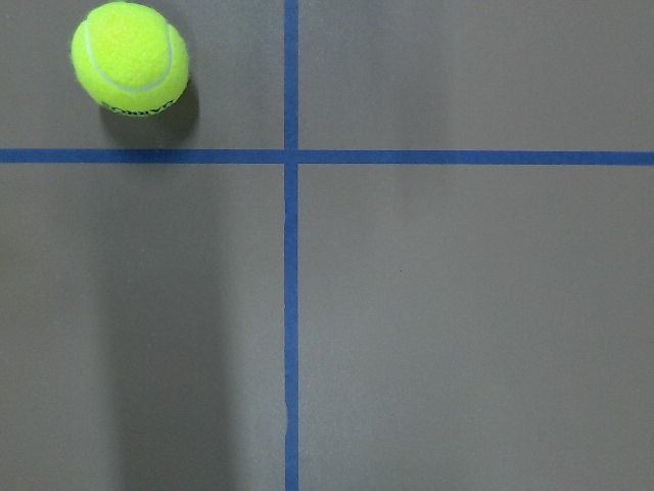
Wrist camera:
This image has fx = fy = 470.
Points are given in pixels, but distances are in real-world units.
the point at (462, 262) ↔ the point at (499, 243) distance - 31 mm
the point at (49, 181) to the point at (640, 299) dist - 448 mm
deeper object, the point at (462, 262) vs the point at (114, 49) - the point at (462, 262)
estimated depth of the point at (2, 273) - 336 mm
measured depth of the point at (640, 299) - 362 mm
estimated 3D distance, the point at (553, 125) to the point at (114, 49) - 303 mm
